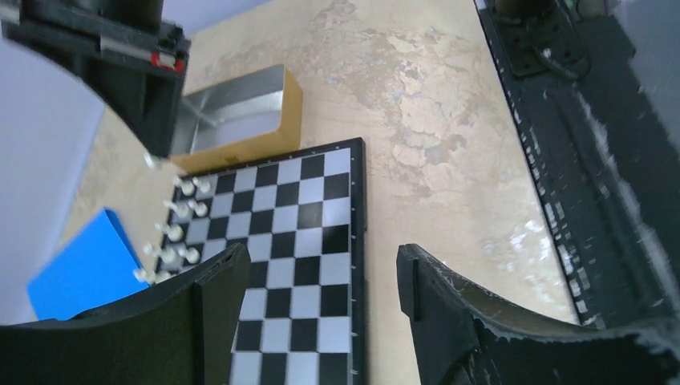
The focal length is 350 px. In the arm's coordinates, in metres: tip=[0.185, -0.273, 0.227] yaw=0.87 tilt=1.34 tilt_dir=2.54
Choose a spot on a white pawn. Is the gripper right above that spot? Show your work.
White pawn: pixel (173, 230)
Spot straight below the gripper: (418, 321)
Offset right in the image ≈ -0.301 m
Offset up in the image ≈ 0.121 m
Image right, in the arm's axes = (cos(yaw), sin(yaw)) = (cos(0.87), sin(0.87)) = (0.645, 0.764)
Image up, in the arm's axes = (-sin(yaw), cos(yaw)) = (-0.764, 0.645)
Move = offset right * image right + offset up * image up = -0.301 * (0.645, 0.764) + 0.121 * (-0.764, 0.645) = (-0.287, -0.152) m
New position = tip + move = (0.185, -0.273) + (-0.287, -0.152) = (-0.102, -0.425) m
Length of the move = sqrt((-0.287)^2 + (-0.152)^2) = 0.325 m
Lined up (within 0.02 m)? 0.325 >= 0.02, so no
